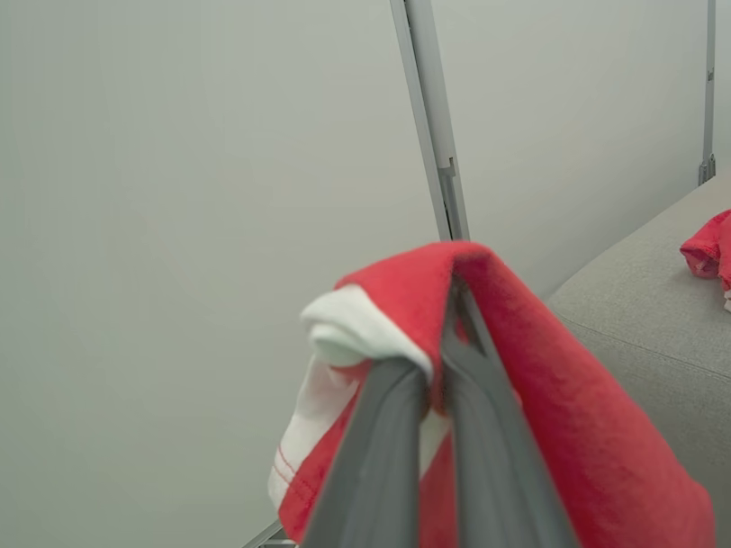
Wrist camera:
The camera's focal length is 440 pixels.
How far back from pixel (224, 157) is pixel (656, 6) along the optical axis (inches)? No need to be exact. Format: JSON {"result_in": 15}
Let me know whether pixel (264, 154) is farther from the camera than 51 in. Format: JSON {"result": false}
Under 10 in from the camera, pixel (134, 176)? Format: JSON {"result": false}
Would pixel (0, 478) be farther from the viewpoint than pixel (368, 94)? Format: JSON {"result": false}
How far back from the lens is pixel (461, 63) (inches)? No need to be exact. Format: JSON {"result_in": 28}
